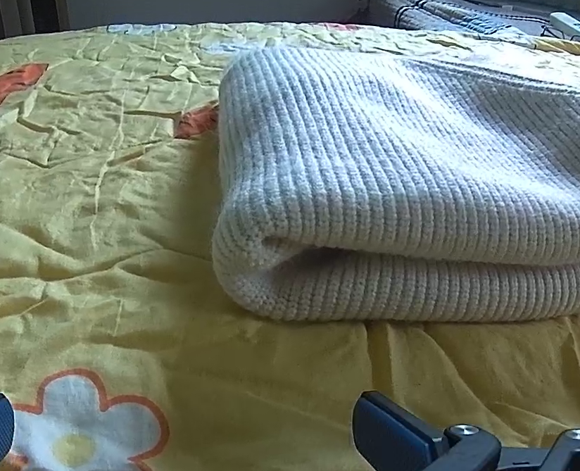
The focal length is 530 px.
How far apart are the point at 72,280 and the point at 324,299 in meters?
0.12

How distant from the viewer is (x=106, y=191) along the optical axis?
0.981ft

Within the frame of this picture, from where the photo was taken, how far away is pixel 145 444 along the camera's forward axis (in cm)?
15.9

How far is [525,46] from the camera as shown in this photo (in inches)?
29.95

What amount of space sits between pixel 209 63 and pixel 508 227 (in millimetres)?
429

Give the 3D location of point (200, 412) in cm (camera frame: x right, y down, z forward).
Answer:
(-3.0, 6.1, 17.3)

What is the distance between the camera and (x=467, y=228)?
19.3 centimetres

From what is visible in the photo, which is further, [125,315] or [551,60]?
[551,60]

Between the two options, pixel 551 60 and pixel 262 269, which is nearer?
pixel 262 269

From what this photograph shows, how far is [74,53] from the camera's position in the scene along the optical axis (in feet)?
1.97

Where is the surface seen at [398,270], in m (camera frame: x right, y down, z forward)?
(0.044, 0.014, 0.209)

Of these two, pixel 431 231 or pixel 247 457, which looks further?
pixel 431 231

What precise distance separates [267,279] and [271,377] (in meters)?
0.04

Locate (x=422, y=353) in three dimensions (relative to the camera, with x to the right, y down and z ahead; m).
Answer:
(0.055, 0.046, 0.205)

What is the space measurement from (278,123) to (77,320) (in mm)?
120

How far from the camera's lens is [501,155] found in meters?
0.24

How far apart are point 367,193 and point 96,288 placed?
0.13m

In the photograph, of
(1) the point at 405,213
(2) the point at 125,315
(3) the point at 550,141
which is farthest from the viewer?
(3) the point at 550,141

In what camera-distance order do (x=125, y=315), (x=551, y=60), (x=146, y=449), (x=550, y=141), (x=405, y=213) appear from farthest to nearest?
(x=551, y=60) > (x=550, y=141) > (x=125, y=315) > (x=405, y=213) > (x=146, y=449)

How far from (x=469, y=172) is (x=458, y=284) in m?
0.05

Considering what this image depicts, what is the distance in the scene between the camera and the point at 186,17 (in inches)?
55.93

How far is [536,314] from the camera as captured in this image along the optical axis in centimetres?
21.8

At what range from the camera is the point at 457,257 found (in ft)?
0.67
